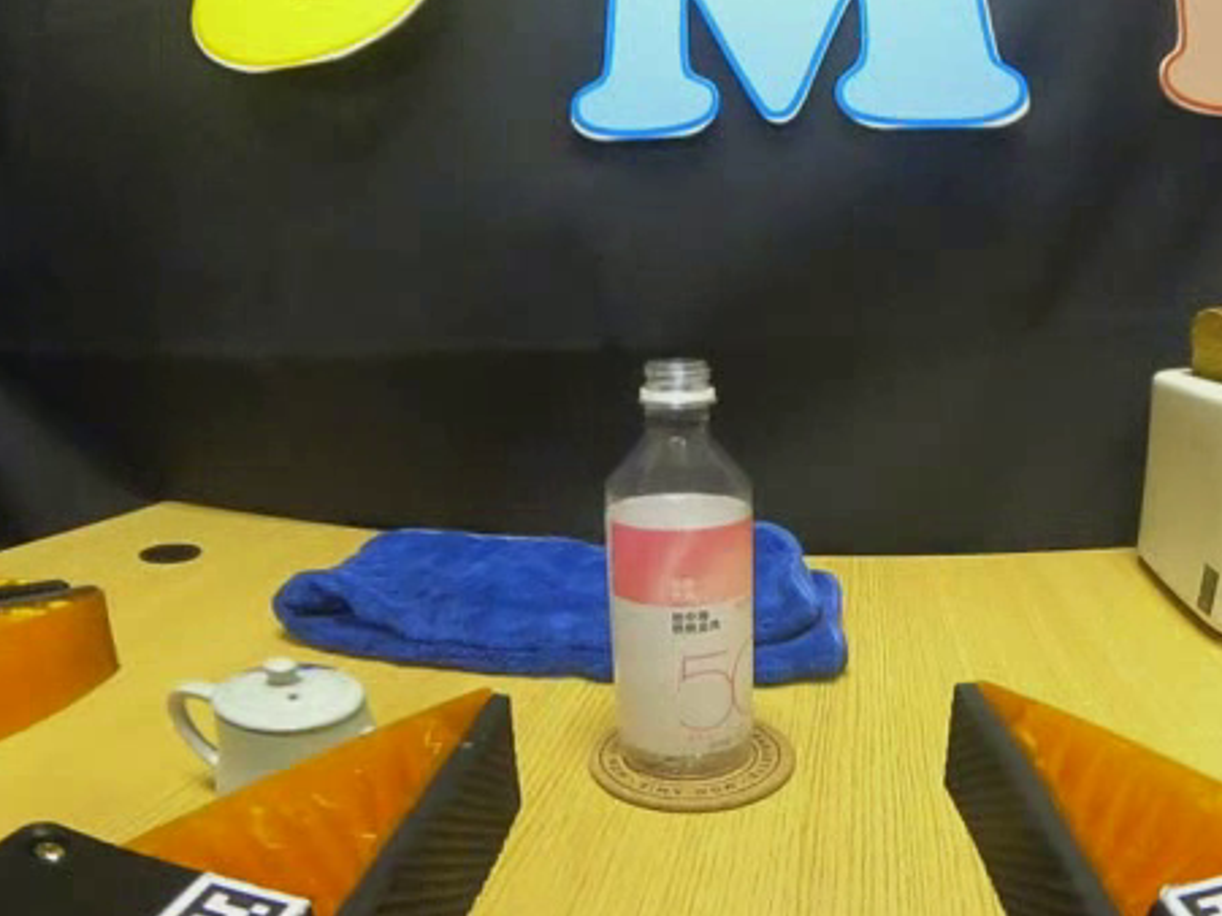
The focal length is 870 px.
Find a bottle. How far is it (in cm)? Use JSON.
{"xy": [681, 540], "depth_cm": 29.8}
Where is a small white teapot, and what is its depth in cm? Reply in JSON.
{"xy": [296, 711], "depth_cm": 24.3}
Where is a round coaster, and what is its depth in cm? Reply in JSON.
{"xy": [670, 792], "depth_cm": 29.7}
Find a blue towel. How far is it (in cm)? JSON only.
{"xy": [475, 602], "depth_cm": 45.3}
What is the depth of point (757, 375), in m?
0.635
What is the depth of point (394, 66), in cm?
66.7
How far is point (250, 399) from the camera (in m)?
0.698
